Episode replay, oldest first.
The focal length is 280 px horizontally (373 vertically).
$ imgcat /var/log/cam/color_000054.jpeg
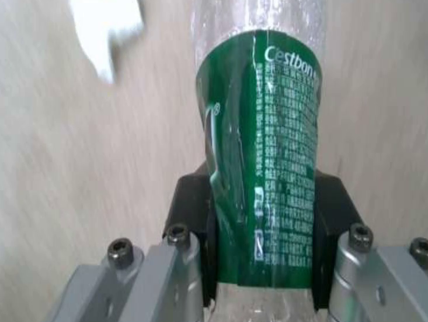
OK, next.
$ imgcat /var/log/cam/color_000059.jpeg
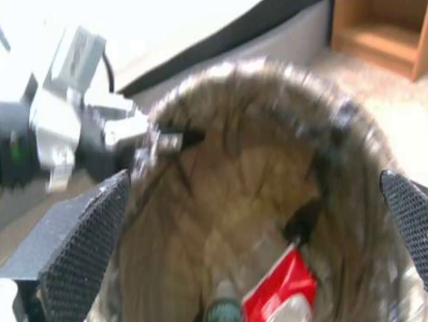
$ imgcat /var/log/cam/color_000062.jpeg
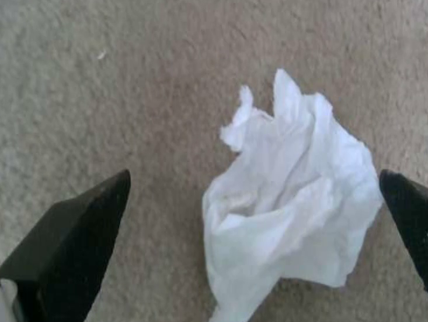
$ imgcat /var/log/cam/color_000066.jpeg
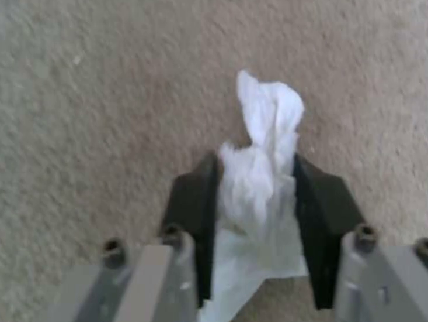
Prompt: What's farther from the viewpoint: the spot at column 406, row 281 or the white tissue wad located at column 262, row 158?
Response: The more distant is the white tissue wad located at column 262, row 158.

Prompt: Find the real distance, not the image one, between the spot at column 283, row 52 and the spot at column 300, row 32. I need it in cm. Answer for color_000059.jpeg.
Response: It comes to 10.8 cm.

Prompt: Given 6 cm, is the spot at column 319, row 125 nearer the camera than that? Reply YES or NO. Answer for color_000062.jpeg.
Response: NO

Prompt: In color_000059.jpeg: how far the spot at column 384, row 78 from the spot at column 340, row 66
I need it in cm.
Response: That's roughly 17.9 cm.

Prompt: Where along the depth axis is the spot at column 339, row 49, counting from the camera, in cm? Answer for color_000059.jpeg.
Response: About 130.2 cm.

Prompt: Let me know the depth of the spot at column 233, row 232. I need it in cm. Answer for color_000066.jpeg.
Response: It's 11.6 cm away.

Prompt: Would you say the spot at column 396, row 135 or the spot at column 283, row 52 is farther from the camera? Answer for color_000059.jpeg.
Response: the spot at column 283, row 52

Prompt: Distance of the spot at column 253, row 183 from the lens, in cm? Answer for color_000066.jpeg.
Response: Its depth is about 11.3 cm.

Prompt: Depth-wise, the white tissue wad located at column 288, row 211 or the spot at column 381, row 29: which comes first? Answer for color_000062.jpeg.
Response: I'd say the white tissue wad located at column 288, row 211.

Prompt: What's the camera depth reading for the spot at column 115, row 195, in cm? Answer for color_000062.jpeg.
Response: It's roughly 10.6 cm from the lens.

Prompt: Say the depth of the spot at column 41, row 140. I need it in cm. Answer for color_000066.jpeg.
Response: 13.0 cm, roughly.

